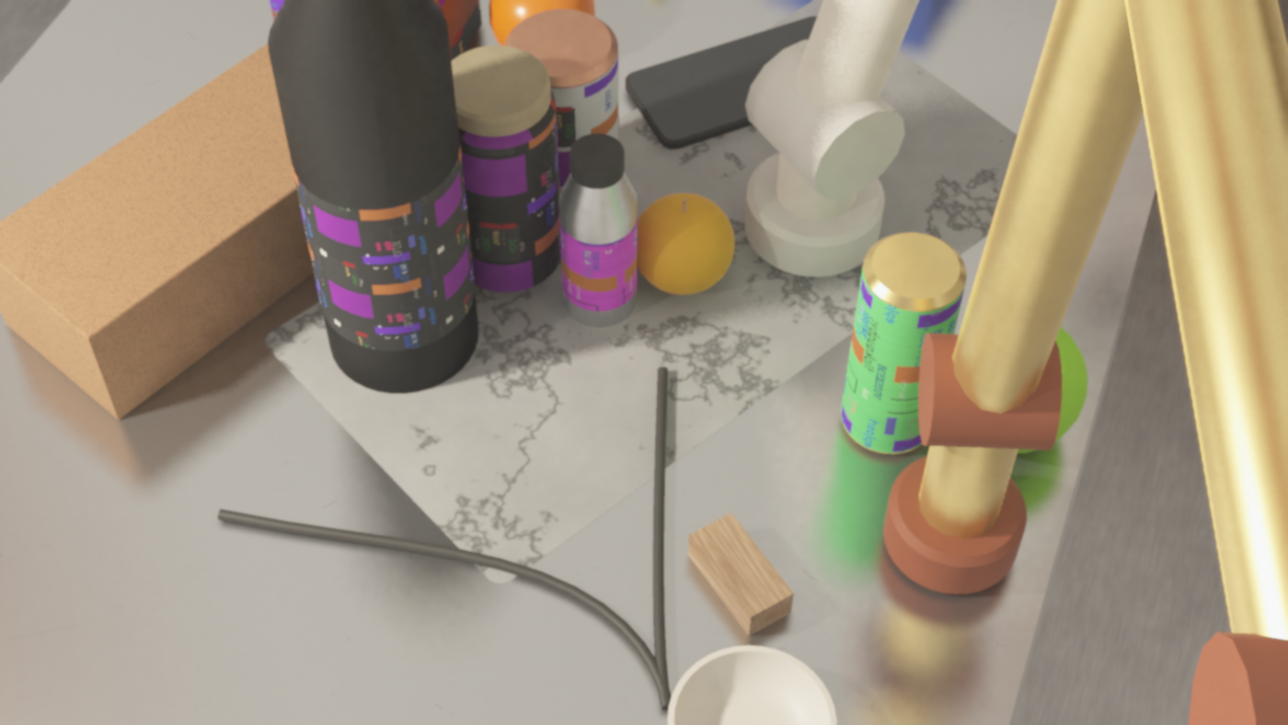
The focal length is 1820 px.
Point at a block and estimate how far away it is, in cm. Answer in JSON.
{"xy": [740, 573], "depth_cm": 95.3}
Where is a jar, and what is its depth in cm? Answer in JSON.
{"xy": [509, 166], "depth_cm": 100.5}
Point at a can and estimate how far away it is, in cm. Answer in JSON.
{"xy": [894, 336], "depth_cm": 94.0}
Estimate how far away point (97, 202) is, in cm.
103.8
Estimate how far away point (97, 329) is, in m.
0.981
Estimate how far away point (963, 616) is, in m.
0.961
